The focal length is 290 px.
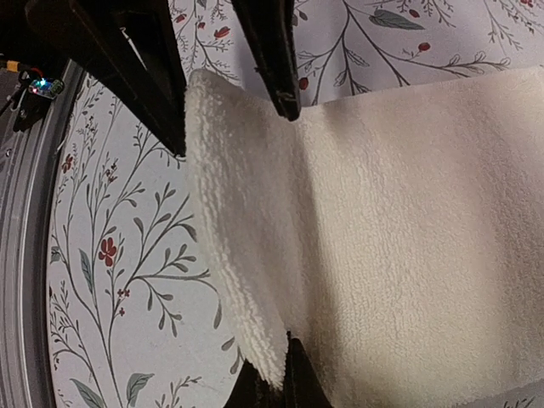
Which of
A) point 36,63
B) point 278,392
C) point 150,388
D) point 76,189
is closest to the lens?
point 278,392

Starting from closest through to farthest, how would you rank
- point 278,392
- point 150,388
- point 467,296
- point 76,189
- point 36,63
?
point 278,392 → point 467,296 → point 150,388 → point 76,189 → point 36,63

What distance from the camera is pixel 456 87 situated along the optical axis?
113mm

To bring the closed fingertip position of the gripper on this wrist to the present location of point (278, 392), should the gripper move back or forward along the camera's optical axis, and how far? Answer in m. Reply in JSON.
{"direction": "back", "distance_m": 0.028}

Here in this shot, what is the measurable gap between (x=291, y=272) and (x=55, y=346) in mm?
173

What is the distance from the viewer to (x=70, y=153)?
184mm

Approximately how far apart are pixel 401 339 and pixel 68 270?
0.620 ft

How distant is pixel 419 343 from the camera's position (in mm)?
87

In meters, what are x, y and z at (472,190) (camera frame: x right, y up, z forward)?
(0.079, 0.004, 0.096)

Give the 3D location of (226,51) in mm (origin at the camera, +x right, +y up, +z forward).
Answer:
(-30, 94, 164)

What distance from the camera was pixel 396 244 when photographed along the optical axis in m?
0.100

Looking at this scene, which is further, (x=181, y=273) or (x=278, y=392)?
(x=181, y=273)

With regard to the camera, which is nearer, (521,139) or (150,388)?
(521,139)

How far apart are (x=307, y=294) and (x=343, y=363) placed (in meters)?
0.029

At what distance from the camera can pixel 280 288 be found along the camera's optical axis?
0.309 feet

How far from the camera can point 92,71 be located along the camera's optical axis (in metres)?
0.070

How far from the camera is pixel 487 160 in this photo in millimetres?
98

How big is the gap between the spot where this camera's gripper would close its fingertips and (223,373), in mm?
35

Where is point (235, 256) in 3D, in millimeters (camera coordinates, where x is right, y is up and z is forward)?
(-11, -15, 81)

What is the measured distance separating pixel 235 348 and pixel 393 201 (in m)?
0.088

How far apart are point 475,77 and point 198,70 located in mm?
131

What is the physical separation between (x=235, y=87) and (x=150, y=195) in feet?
0.255

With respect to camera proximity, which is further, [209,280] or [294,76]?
[209,280]

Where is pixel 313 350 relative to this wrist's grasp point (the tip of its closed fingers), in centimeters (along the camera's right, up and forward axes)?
(1.3, -0.1, 0.0)

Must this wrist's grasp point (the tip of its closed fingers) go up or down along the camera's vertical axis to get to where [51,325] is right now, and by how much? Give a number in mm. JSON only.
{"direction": "down", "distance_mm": 31}

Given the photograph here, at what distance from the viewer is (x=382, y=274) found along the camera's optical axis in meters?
0.098

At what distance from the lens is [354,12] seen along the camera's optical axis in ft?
0.482
